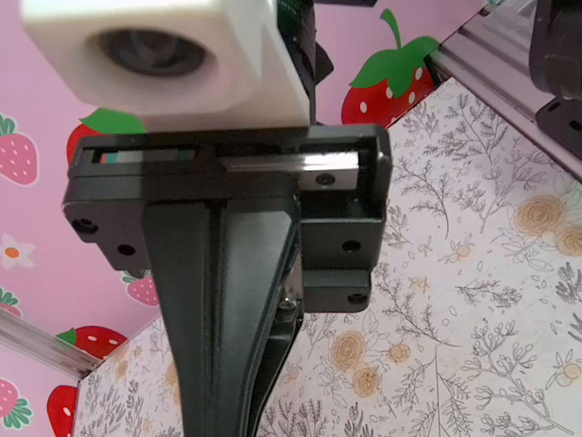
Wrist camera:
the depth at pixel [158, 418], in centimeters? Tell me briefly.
Pixel [158, 418] has a depth from the camera of 56.1 cm.

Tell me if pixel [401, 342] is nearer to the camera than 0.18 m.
No.

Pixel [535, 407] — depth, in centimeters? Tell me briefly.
From the lens, pixel [535, 407] is about 32.1 cm away.

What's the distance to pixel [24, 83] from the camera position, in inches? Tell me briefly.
The distance from the camera to pixel [24, 83] is 21.7 in.

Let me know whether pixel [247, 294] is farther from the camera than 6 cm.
Yes.

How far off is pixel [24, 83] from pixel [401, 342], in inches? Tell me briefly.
Pixel [24, 83] lies at a distance from pixel [401, 342] of about 19.8 in.

